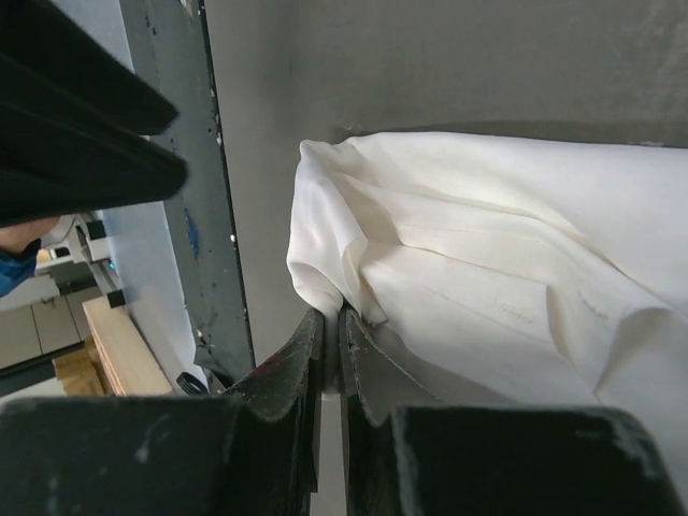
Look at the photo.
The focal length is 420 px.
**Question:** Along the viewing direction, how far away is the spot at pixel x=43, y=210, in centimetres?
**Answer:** 12.6

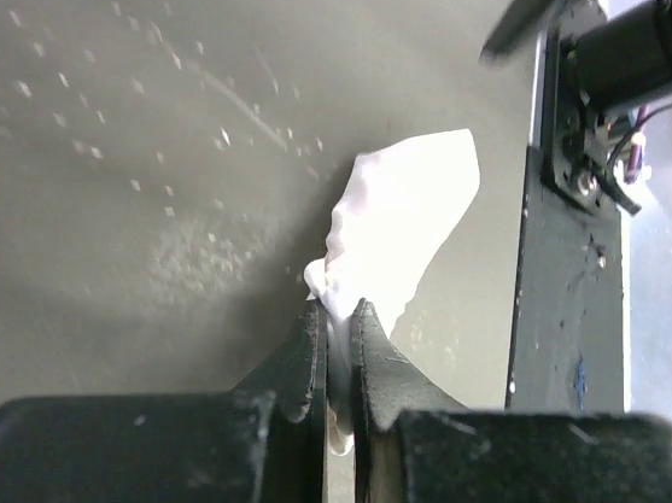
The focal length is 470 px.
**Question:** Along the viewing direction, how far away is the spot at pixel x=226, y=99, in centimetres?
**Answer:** 16.9

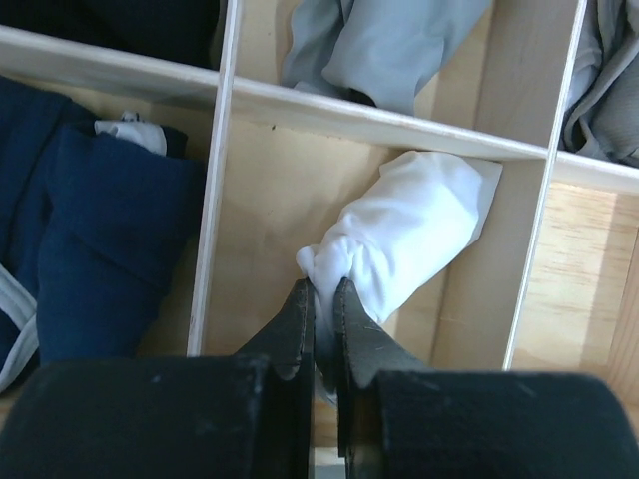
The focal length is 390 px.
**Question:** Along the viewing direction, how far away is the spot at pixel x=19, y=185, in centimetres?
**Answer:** 11.9

